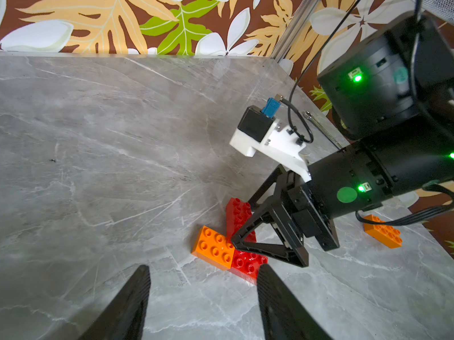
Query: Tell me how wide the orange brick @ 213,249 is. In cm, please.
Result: 4.8cm.
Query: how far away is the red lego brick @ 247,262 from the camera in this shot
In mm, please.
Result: 241mm.
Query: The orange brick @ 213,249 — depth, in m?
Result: 0.231m.
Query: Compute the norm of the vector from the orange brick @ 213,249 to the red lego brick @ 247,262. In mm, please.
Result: 49mm.
